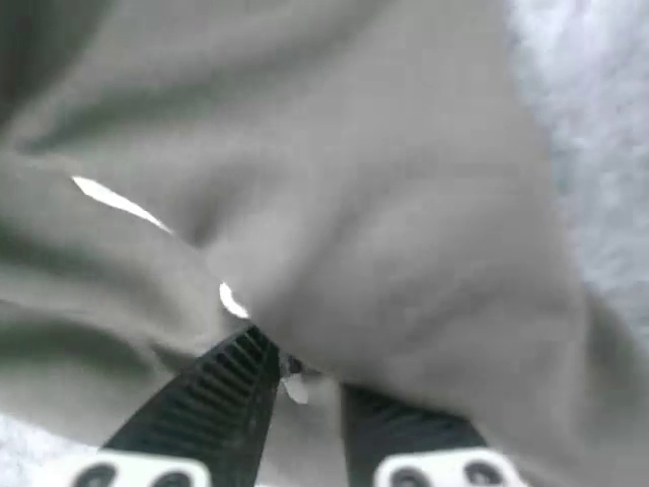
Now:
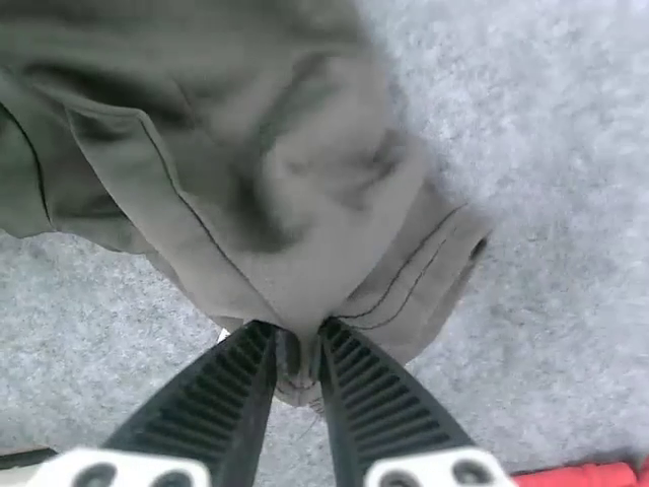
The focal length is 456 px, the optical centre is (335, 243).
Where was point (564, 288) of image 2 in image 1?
out of view
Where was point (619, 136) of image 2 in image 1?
out of view
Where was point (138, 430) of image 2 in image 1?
on the gripper
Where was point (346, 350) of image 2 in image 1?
on the gripper
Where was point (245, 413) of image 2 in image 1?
on the gripper
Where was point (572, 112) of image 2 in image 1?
out of view
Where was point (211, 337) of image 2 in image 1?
hidden
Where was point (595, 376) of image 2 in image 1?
out of view
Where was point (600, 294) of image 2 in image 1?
out of view
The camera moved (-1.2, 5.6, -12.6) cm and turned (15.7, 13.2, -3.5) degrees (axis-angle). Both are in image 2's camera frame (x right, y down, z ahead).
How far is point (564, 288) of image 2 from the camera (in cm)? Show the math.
In image 1: out of view, so can't triangulate
Depth ≈ 26.8 cm
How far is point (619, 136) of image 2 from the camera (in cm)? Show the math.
In image 1: out of view, so can't triangulate
Depth ≈ 24.8 cm
